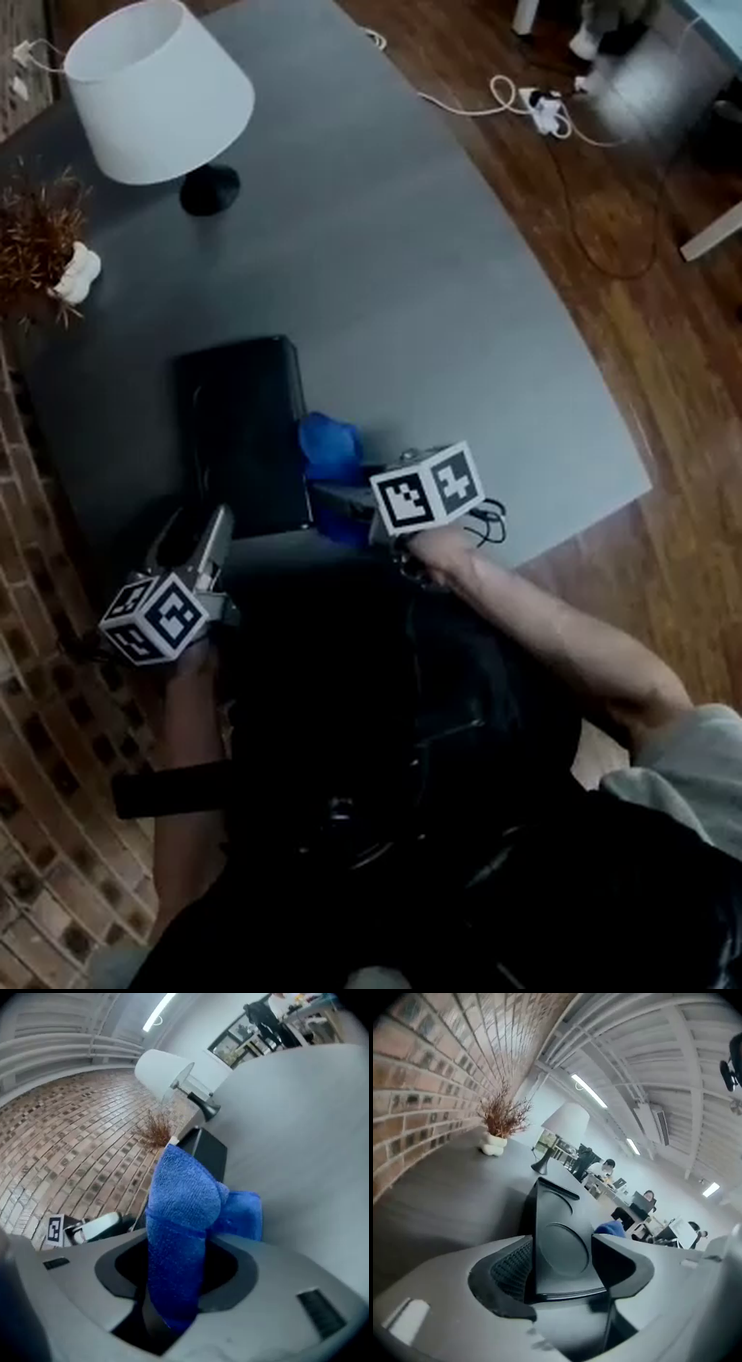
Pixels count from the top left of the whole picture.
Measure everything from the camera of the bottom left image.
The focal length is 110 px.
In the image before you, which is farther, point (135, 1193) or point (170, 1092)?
point (135, 1193)

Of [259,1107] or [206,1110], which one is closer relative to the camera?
[259,1107]

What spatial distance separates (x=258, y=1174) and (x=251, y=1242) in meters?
0.10

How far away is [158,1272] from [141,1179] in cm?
66.0

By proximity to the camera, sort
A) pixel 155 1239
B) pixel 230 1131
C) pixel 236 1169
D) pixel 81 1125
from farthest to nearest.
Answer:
pixel 81 1125 → pixel 230 1131 → pixel 236 1169 → pixel 155 1239

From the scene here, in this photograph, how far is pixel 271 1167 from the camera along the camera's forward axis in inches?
4.80

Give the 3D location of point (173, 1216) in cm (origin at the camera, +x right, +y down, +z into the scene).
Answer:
(-0.8, 2.9, 7.8)

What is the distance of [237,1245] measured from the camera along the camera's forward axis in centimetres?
6.8

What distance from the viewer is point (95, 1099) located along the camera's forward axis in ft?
2.33

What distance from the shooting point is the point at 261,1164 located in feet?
0.45

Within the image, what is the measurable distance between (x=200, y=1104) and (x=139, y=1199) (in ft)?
1.95

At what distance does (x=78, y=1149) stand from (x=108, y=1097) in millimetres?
779

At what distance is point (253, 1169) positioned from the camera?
0.15m

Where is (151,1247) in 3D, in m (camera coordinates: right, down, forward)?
(-0.025, 0.056, 0.076)

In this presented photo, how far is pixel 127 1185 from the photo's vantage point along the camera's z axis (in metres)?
0.60

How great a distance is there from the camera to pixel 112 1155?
0.62 metres

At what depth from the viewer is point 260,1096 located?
201 mm
